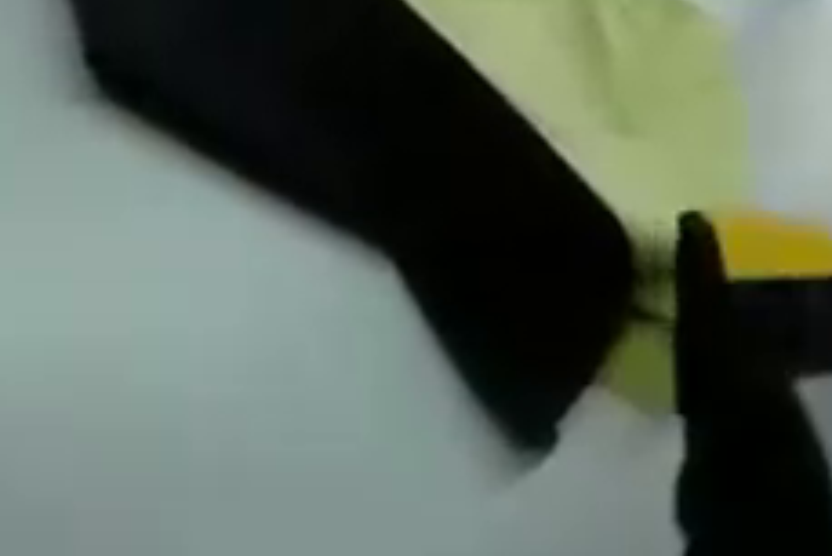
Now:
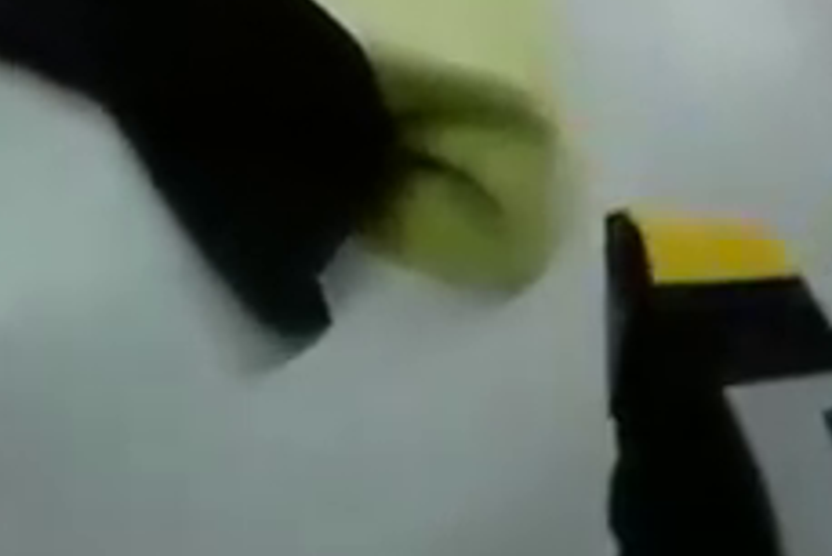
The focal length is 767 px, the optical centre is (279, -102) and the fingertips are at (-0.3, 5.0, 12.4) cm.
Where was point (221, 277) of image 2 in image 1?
[480, 409]
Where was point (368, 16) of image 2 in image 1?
[597, 174]
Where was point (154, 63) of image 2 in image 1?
[424, 213]
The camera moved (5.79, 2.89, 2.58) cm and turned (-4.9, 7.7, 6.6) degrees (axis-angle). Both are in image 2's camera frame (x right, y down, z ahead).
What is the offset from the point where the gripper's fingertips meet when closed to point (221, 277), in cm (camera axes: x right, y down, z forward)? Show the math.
In image 1: (480, 409)
Lens distortion: too large to triangulate
Depth by eye ≈ 16.0 cm
Right of the camera ≈ -1.3 cm
Down from the camera ≈ 8.7 cm
From the fingertips = (right, down, depth) - fingertips = (-1.3, 8.7, 16.0) - (-0.3, 5.0, 12.4) = (-1.0, 3.7, 3.6) cm
Is that point where the fingertips would close? no
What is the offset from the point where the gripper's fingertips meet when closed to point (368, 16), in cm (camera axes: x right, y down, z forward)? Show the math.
In image 1: (597, 174)
Lens distortion: too large to triangulate
Depth by eye ≈ 18.4 cm
Right of the camera = (x - centre x) × depth / focal length = (368 - 279) × 18.4 / 767 = 2.1 cm
Down from the camera = (y - centre y) × depth / focal length = (16 - (-102)) × 18.4 / 767 = 2.8 cm
From the fingertips = (right, down, depth) - fingertips = (2.1, 2.8, 18.4) - (-0.3, 5.0, 12.4) = (2.4, -2.2, 6.0) cm
Is that point where the fingertips would close? no
